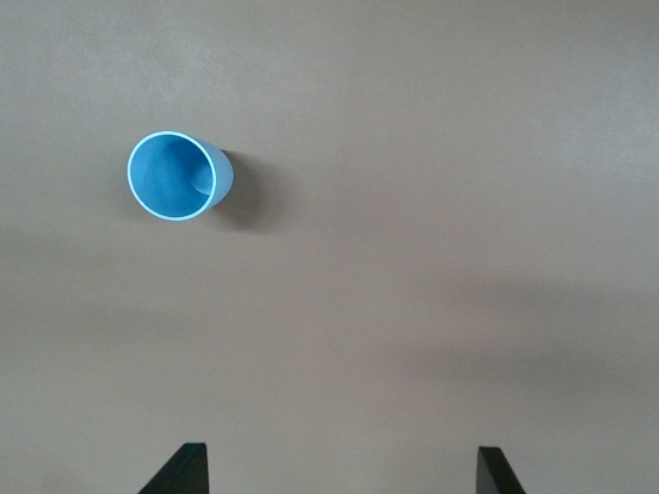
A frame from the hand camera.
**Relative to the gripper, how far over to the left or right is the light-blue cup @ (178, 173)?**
Left 197 mm

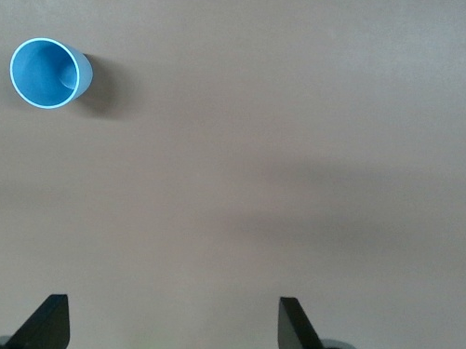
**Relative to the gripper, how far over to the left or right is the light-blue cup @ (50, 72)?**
Left 190 mm

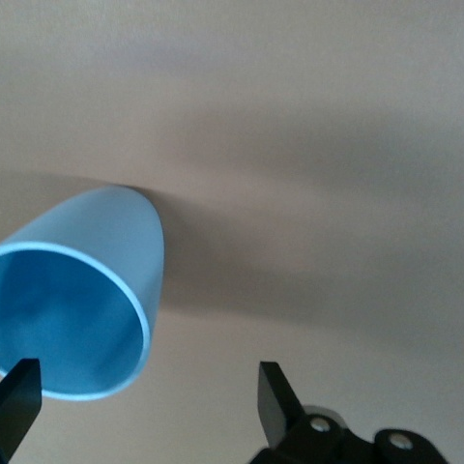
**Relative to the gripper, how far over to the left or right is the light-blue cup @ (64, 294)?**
Left 53 mm

